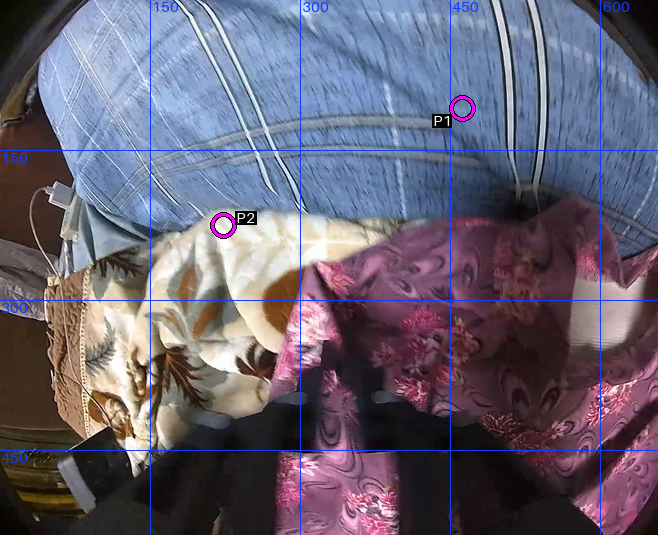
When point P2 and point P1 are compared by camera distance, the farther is point P2.
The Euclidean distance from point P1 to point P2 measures 21 cm.
